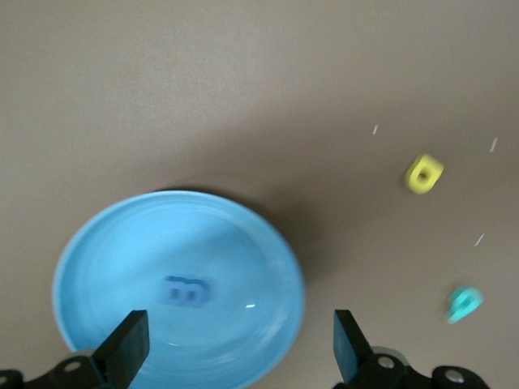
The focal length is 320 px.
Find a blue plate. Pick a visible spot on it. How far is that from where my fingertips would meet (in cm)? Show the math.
Where the fingertips would meet: pixel (242, 316), depth: about 16.4 cm
Blue plate: pixel (105, 243), depth: about 24.9 cm
Ahead = object depth - fingertip depth = 24.9 - 16.4 = 8.5 cm
Right of the fingertips: about -11.4 cm
Down from the fingertips: about -2.6 cm
Total distance = sqrt(ahead^2 + right^2 + down^2) = sqrt(8.5^2 + (-11.4)^2 + (-2.6)^2) = 14.5 cm
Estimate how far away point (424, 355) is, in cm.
32.2
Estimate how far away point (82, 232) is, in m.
0.232
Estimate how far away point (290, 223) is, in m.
0.272
